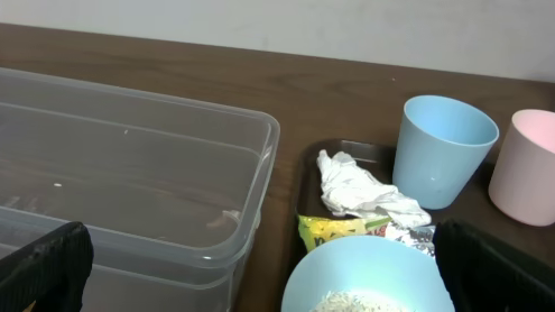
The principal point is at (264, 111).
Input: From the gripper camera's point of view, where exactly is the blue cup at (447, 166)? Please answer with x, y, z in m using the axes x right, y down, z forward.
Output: [0.146, 0.045, 0.290]
